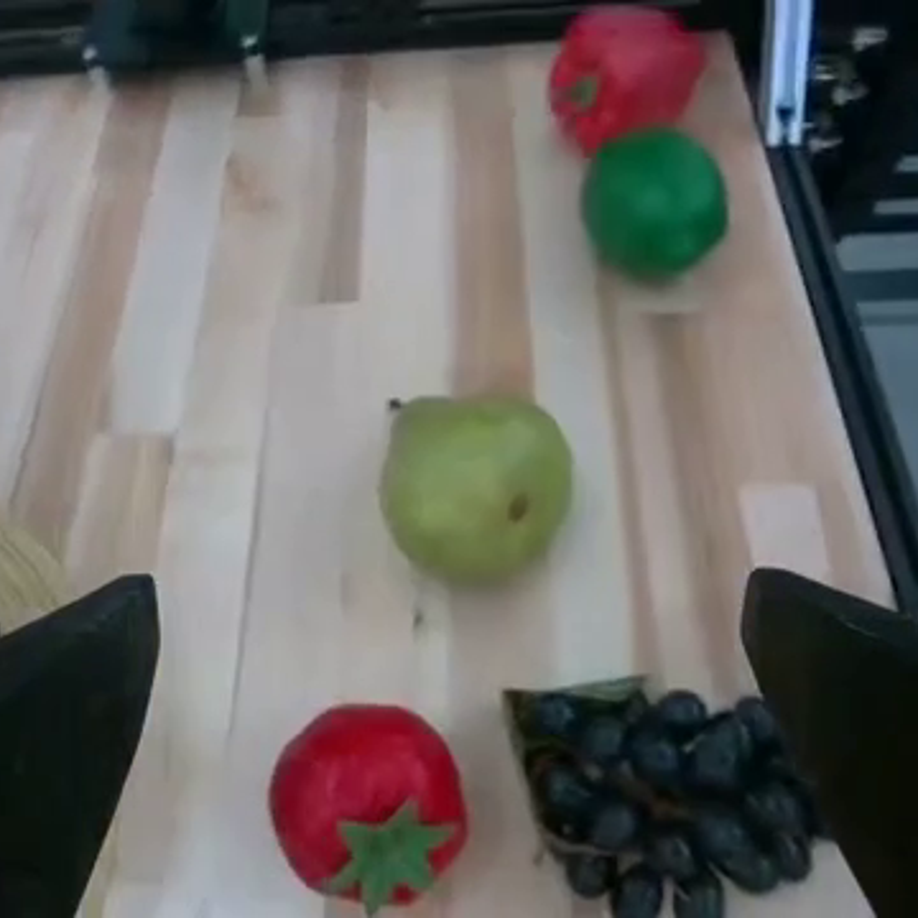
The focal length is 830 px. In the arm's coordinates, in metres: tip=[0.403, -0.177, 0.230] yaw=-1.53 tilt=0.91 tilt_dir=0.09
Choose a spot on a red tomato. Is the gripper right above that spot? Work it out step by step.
Red tomato: at (368, 804)
Spot straight below the gripper: (443, 829)
Error right in the image ≈ -0.024 m
Error up in the image ≈ 0.006 m
Image right, in the arm's axes = (cos(yaw), sin(yaw)) = (cos(-1.53), sin(-1.53)) = (0.041, -0.999)
Image up, in the arm's axes = (-sin(yaw), cos(yaw)) = (0.999, 0.041)
Move = error right × image right + error up × image up = -0.024 × (0.041, -0.999) + 0.006 × (0.999, 0.041) = (0.005, 0.024) m
New position = tip + move = (0.403, -0.177) + (0.005, 0.024) = (0.408, -0.153) m
Length of the move = √(0.005² + 0.024²) = 0.025 m
Lined up (within 0.02 m)? 0.025 ≥ 0.02, so no
